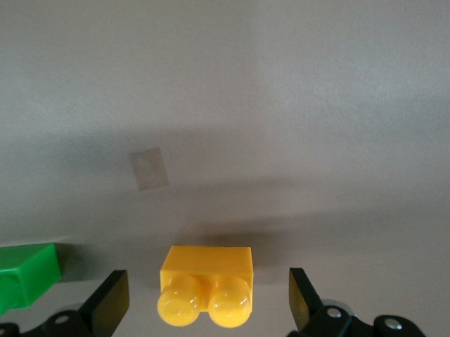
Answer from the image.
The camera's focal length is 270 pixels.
the yellow block width: 0.062 metres
